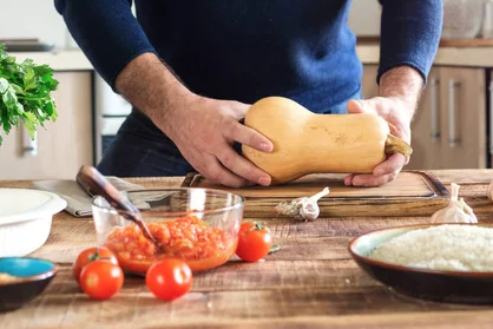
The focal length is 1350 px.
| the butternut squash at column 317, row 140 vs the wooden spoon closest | The wooden spoon. |
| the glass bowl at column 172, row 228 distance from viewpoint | 1.46 m. |
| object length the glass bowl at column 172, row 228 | 0.16 m. |
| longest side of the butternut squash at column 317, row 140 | 0.24 m. |
